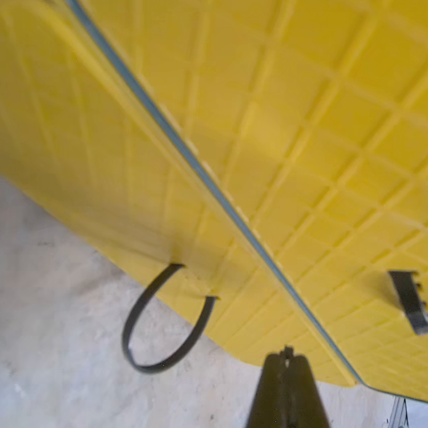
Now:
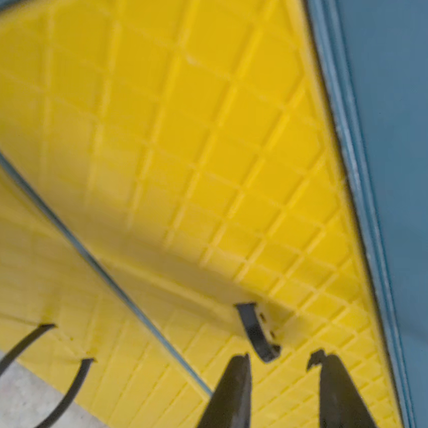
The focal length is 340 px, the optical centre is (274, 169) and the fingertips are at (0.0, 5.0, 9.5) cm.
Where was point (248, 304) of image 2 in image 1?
[406, 272]
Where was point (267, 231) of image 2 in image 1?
out of view
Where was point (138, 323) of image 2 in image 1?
[270, 274]
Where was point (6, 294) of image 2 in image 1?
[141, 234]
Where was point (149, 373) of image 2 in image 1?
[271, 316]
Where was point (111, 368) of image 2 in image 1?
[233, 307]
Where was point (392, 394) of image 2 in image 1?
out of view
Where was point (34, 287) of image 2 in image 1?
[167, 230]
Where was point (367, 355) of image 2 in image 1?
out of view
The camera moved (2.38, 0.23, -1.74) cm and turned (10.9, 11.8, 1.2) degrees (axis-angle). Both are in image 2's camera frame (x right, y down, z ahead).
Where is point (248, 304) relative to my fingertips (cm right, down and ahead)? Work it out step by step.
In image 1: (406, 272)
Lens distortion: small
With the camera's turn undone = (406, 272) rotated by (-10.9, -11.8, -1.2) degrees = (340, 337)
Parallax in x = 340 - 248 = 92 px
Pixels from centre = 340 - 274 = 66 px
Depth = (focal length * move right - pixels from centre * move ahead) / parallax = (340 * 2.38 - 66 * (-1.74)) / 92 = (809.2 - (-114.84)) / 92 = 924.04 / 92 = 10.0 cm
Right of the camera: about -0.8 cm
Down from the camera: about 3.7 cm
From the fingertips = (right, down, depth) - fingertips = (-0.8, 3.7, 10.0) - (0.0, 5.0, 9.5) = (-0.8, -1.3, 0.5) cm
Would the fingertips close on that exact spot? maybe
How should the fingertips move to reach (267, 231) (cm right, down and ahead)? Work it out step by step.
In image 1: out of view, so can't triangulate
Estimated depth: about 8.0 cm
Right of the camera: about -0.2 cm
Down from the camera: about 1.3 cm
From the fingertips = (right, down, depth) - fingertips = (-0.2, 1.3, 8.0) - (0.0, 5.0, 9.5) = (-0.2, -3.7, -1.5) cm
Would the fingertips close on that exact spot? no
